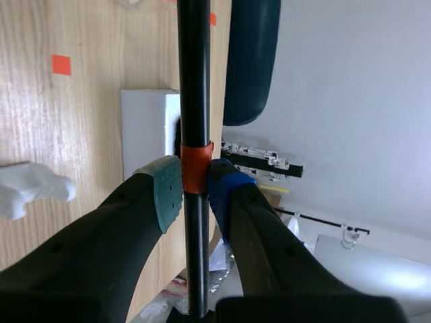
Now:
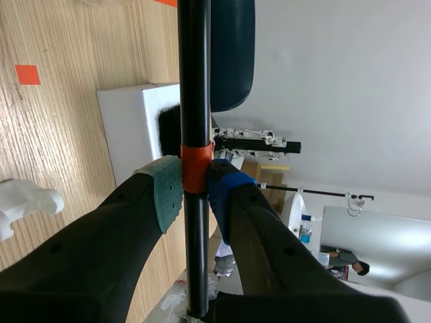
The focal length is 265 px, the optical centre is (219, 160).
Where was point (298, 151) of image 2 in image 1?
[299, 175]
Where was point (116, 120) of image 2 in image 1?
[135, 119]
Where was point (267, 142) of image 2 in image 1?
[270, 163]
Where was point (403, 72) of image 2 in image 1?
[411, 112]
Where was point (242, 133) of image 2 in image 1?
[246, 150]
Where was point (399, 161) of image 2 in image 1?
[399, 199]
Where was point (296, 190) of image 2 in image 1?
[293, 214]
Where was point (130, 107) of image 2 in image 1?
[151, 109]
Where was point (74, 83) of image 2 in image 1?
[101, 79]
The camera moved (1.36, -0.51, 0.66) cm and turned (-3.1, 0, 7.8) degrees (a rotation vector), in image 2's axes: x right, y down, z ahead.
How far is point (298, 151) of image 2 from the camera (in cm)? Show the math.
Match in image 1: (299, 175)
Lens distortion: small
Without the rotation = (299, 175) rotated by (3.1, 0, -7.8) degrees = (299, 150)
Disparity in x = 299 − 298 = 1 px, too small to triangulate
Depth by eye ≈ 177.0 cm
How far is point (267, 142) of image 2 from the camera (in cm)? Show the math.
Match in image 1: (270, 163)
Lens distortion: small
Without the rotation = (270, 163) rotated by (3.1, 0, -7.8) degrees = (269, 142)
Disparity in x = 269 − 267 = 2 px, too small to triangulate
Depth by eye ≈ 184.7 cm
